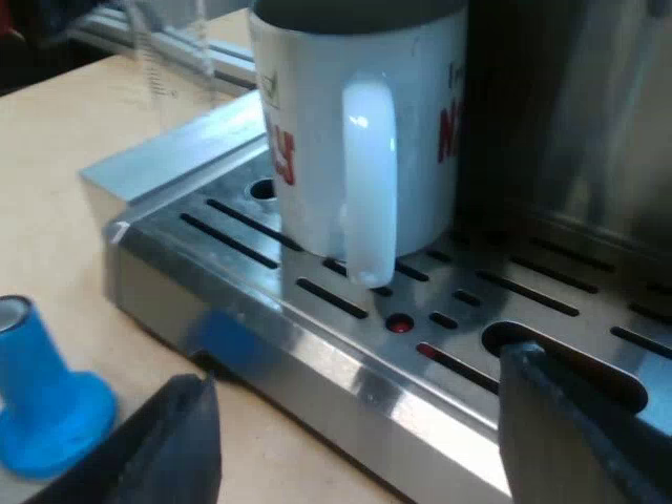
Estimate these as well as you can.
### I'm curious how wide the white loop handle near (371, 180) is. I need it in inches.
0.6

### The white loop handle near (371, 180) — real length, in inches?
2.7

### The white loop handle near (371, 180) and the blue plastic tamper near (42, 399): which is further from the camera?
blue plastic tamper

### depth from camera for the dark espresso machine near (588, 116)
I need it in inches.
9.8

